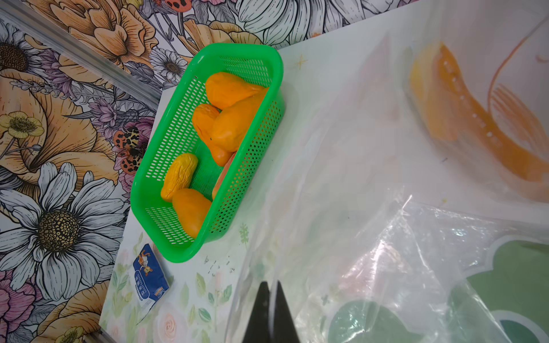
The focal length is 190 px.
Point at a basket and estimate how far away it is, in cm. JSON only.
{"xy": [254, 62], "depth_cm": 35.4}
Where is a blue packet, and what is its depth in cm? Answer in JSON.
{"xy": [151, 285], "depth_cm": 41.4}
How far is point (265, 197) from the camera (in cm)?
36.1
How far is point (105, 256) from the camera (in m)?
0.58
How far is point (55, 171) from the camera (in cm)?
49.2
